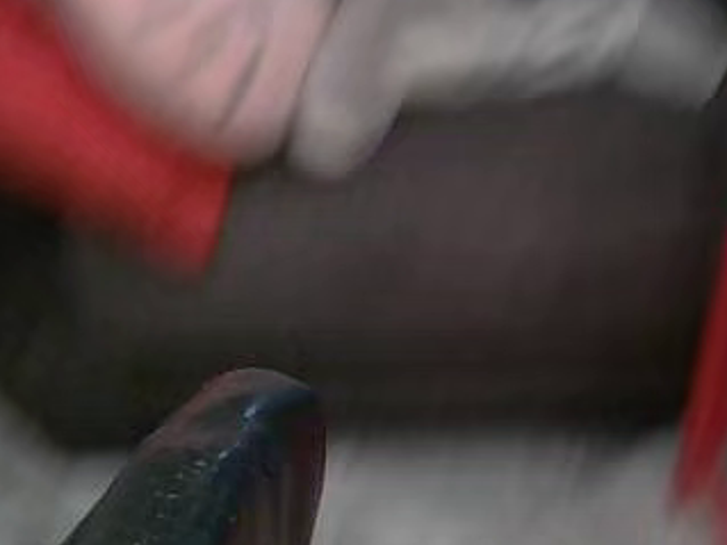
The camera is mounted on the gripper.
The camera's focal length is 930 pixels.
Point (290, 238) is at a depth of 1024 millimetres.
Point (172, 121) is at a depth of 958 millimetres.
Point (251, 254) is at a depth of 1035 millimetres.
